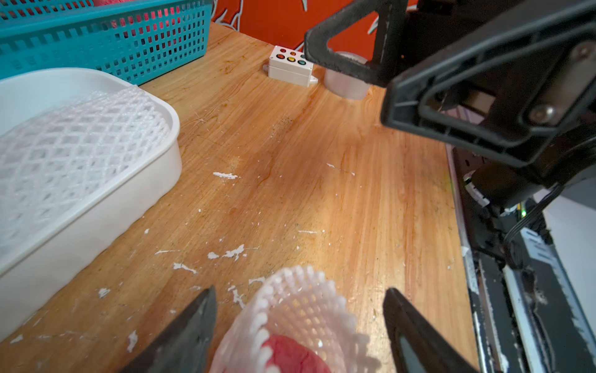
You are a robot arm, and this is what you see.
Question: If you had to point to where the teal basket at (135, 39) is, would you point left or right of centre?
Answer: left

Question: If the white tray at (77, 236) were shoved to the left across the picture, would it head toward the middle or the edge?
Answer: the edge

